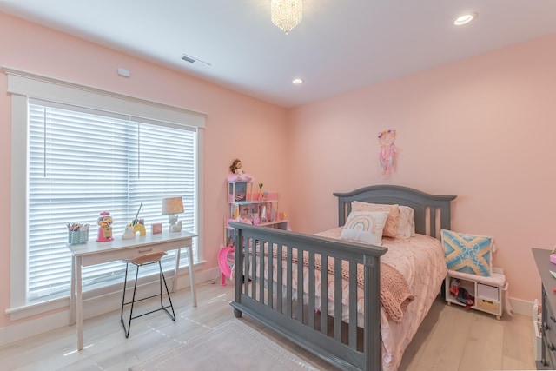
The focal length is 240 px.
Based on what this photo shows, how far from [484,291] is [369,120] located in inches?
91.4

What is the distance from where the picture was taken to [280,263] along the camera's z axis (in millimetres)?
2008

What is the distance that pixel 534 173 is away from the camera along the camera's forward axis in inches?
90.7

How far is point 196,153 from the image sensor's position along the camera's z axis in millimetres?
3152

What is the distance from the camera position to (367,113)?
3412 mm

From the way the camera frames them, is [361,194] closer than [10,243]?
No

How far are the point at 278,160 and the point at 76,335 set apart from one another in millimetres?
3274

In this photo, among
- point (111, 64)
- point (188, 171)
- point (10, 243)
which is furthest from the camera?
point (188, 171)

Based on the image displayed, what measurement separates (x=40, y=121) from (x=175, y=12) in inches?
59.4

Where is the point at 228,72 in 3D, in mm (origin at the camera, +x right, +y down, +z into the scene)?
(-608, -1375, 2961)

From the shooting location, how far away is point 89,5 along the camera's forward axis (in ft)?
6.11

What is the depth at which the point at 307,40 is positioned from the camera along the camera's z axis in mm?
2287

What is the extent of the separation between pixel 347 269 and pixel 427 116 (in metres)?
2.28

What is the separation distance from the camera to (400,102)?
3123 millimetres

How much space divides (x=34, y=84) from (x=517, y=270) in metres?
4.79

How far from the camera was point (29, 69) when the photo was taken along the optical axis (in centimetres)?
205

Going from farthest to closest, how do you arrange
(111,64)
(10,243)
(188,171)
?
(188,171), (111,64), (10,243)

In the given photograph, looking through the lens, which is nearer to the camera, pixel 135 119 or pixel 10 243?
pixel 10 243

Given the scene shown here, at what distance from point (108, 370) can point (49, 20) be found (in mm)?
2784

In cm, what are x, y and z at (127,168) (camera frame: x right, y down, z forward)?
(-163, -19, 263)

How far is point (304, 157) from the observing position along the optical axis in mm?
4180

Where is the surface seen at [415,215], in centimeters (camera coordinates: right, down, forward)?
(167, 36, 296)
